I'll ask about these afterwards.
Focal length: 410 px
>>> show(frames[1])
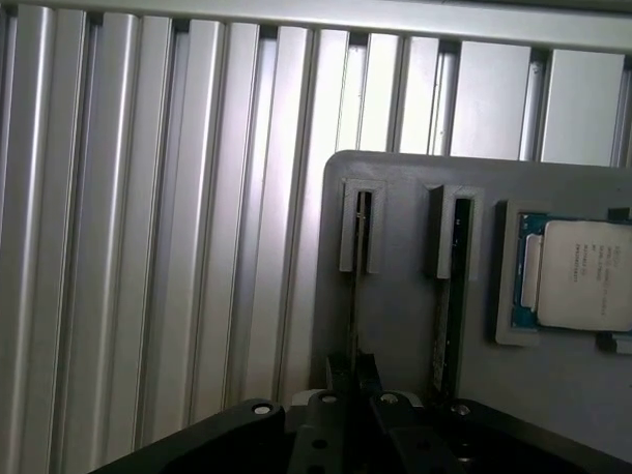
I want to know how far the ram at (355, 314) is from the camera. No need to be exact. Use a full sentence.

Relative to the camera, the ram at (355, 314) sits at a depth of 16 cm.

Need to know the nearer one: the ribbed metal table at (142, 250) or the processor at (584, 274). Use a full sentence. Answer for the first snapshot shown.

Between the processor at (584, 274) and the ribbed metal table at (142, 250), the nearer to the camera turns out to be the processor.

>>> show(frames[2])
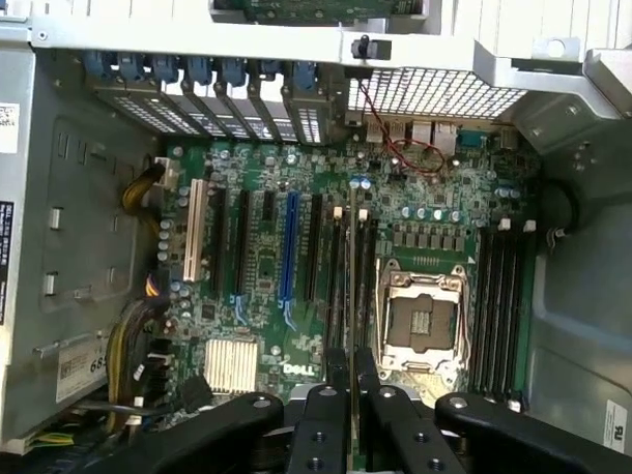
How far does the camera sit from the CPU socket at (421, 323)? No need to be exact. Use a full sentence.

Measured from the camera, the CPU socket at (421, 323) is 34 cm away.

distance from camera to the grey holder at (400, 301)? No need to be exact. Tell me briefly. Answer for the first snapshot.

The grey holder at (400, 301) sits 17 cm from the camera.

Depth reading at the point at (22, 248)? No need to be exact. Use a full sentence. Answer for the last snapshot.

The estimated depth of the point at (22, 248) from the camera is 21 cm.

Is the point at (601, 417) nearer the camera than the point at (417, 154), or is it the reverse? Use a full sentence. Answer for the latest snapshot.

Of the point at (601, 417) and the point at (417, 154), the one in front from the camera's view is the point at (601, 417).

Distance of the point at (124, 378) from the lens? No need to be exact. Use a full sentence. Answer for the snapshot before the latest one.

The camera sees the point at (124, 378) at a depth of 19 cm.

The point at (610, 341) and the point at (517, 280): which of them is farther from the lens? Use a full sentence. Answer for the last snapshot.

Depth comparison of the point at (610, 341) and the point at (517, 280): the farther is the point at (517, 280).

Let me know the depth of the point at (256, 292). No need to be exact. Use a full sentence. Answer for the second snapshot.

The camera sees the point at (256, 292) at a depth of 35 cm.

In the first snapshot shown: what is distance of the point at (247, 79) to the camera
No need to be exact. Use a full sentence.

The camera is separated from the point at (247, 79) by 18 cm.

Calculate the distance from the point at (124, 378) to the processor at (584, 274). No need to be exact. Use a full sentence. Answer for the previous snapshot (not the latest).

Measured point to point, the point at (124, 378) and the processor at (584, 274) are 20 cm apart.

